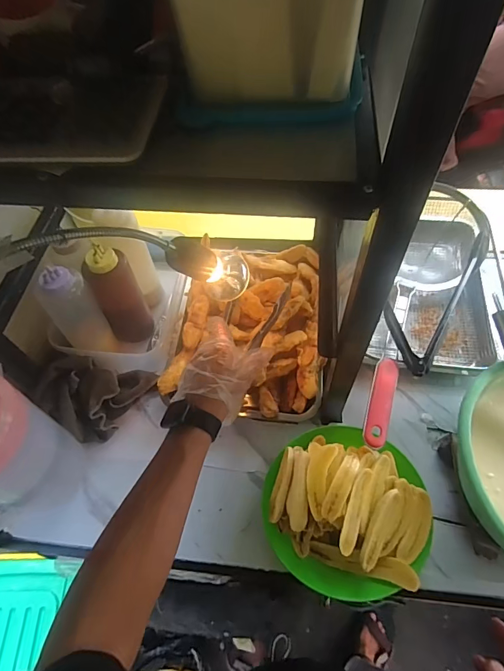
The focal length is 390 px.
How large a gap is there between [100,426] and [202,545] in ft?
0.76

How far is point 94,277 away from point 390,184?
449mm

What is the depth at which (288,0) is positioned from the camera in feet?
0.79

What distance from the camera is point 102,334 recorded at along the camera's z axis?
647 mm

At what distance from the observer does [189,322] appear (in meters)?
0.64

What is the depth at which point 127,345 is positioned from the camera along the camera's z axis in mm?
701

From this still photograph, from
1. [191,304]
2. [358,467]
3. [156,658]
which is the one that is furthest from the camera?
[156,658]

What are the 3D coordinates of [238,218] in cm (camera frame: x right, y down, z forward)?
(-2.5, -22.6, 75.0)

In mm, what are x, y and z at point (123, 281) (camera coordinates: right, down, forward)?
(-198, -84, 594)

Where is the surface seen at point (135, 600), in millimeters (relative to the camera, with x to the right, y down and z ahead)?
(-98, 224, 326)

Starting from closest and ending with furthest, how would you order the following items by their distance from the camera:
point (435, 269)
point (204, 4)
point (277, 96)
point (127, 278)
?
point (204, 4)
point (277, 96)
point (127, 278)
point (435, 269)

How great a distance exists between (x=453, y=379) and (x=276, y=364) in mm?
298

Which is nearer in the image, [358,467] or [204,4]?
[204,4]

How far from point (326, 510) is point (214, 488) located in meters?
0.18

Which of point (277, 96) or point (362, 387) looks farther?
point (362, 387)

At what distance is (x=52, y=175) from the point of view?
0.26 metres

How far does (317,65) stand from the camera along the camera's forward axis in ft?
0.88

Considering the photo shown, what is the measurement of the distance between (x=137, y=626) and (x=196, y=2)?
46.7 cm

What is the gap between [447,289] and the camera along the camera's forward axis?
28.62 inches

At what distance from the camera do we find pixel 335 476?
1.584ft

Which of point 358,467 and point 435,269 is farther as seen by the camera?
point 435,269

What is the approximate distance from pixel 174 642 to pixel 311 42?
1.28 m

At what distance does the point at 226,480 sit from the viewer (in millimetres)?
575
